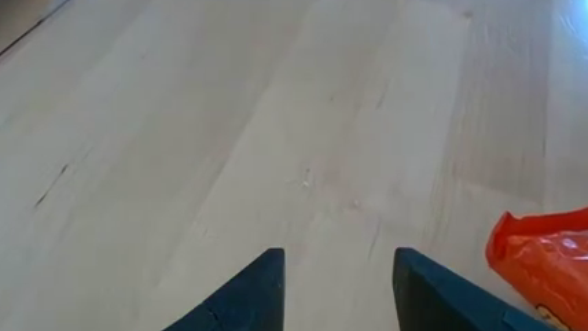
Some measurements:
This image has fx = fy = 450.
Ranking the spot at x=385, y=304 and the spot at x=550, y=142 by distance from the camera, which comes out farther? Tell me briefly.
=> My answer is the spot at x=550, y=142.
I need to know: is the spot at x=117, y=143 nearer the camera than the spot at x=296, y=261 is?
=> nope
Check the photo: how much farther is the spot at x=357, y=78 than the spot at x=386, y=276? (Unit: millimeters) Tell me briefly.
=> Something like 67 mm.
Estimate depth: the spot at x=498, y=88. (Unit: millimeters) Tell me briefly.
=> Maybe 245 mm.
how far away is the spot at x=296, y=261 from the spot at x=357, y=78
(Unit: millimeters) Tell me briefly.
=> Just about 113 mm.
